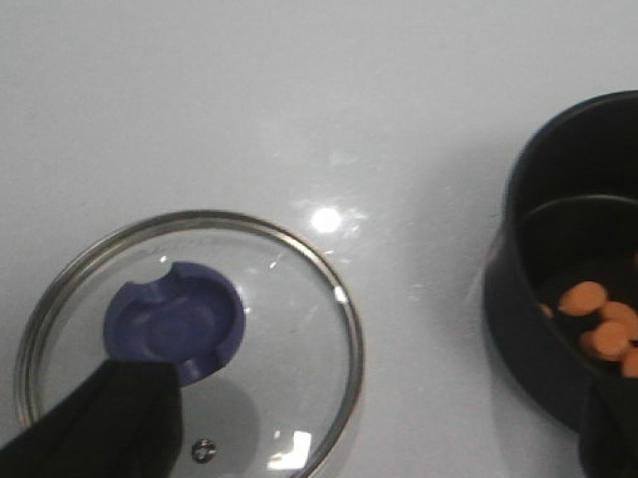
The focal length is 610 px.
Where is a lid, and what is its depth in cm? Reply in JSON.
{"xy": [222, 295], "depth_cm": 28.6}
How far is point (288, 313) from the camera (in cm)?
33.9
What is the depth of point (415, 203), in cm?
37.4
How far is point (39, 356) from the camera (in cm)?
31.9
